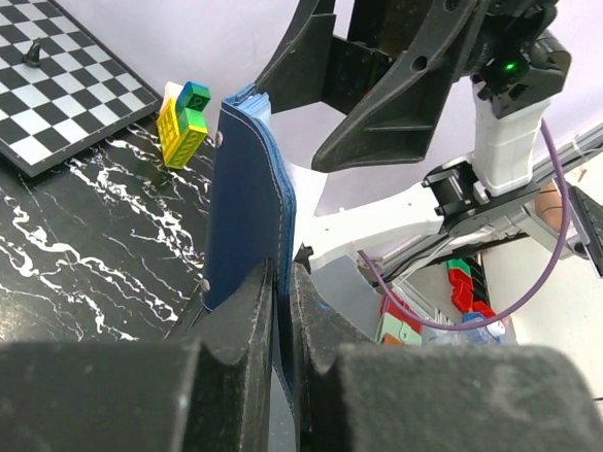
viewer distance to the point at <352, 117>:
22.6 cm.
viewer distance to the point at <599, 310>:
238.8 cm.
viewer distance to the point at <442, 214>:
55.2 cm.
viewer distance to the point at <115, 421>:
2.9 cm.
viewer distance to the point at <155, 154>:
67.9 cm.
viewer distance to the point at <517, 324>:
277.4 cm.
